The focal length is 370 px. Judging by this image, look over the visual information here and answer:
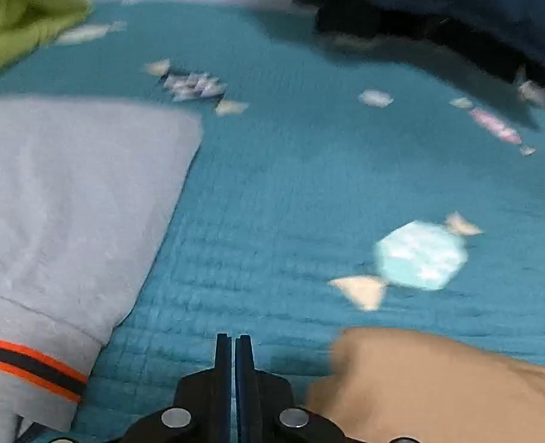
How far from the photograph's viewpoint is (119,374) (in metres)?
0.179

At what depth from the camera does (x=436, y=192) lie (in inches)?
14.07

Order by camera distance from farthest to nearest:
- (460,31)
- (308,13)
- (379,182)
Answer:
1. (308,13)
2. (460,31)
3. (379,182)

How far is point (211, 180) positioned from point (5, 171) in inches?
6.60

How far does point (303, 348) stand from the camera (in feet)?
0.699

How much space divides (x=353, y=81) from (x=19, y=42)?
0.536 m

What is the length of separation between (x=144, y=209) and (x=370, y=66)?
0.522 m

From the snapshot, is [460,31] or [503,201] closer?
[503,201]

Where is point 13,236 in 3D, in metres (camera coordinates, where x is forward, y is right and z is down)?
(0.178, -0.153, 0.006)

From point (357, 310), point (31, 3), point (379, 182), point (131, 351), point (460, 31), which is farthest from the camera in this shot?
point (460, 31)

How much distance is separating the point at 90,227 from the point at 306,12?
780 mm

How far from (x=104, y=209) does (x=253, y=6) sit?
73.8 cm

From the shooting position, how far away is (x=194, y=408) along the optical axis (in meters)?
0.077

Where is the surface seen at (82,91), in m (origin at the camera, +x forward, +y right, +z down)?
(0.384, -0.226, -0.165)

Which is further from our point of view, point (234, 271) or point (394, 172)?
point (394, 172)

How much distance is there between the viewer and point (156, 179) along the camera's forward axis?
9.43 inches

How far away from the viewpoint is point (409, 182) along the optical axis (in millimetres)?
358

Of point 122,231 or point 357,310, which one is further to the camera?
point 357,310

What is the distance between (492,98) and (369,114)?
426 millimetres

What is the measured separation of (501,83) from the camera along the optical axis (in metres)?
0.755

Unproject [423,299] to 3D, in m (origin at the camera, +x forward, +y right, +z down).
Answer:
(0.257, 0.116, 0.057)

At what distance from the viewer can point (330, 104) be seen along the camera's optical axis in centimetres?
44.5

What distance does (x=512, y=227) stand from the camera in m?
0.348
